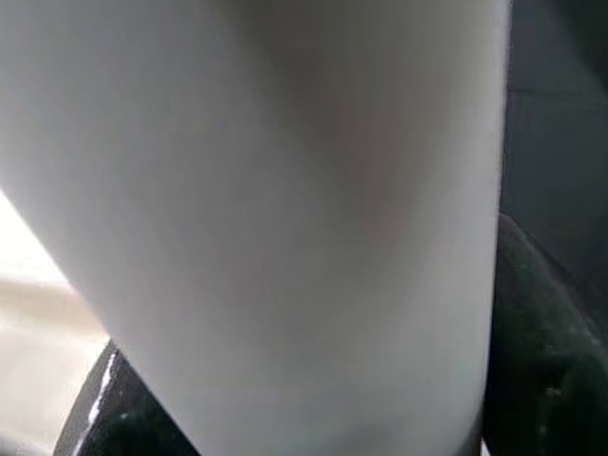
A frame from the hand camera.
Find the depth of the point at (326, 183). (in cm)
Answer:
Depth: 5.0 cm.
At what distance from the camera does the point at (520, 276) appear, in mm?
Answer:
I'd say 67 mm.
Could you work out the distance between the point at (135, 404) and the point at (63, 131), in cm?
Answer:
Straight line: 3.4 cm.
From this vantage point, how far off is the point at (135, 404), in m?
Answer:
The camera is 0.063 m from the point at (135, 404).
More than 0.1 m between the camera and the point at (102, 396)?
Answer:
no
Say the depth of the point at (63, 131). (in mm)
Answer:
Maybe 45 mm.
